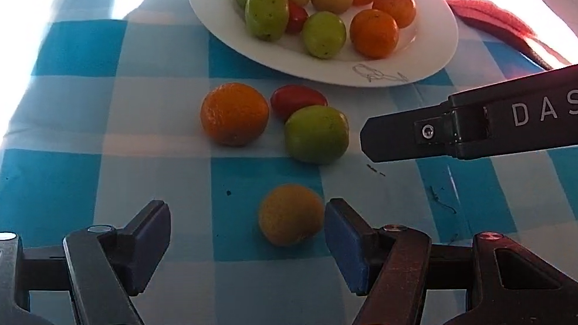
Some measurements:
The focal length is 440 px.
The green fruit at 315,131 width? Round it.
0.03 m
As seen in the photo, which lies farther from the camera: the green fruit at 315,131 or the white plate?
The white plate
